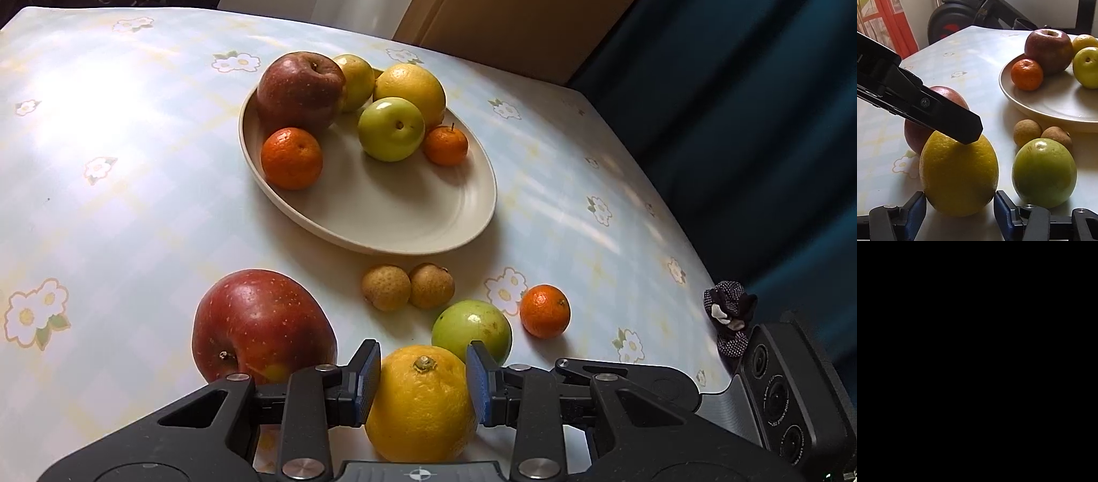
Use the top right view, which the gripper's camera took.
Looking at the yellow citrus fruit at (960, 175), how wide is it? 0.046 m
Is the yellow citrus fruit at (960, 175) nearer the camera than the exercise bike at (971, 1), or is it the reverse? The yellow citrus fruit
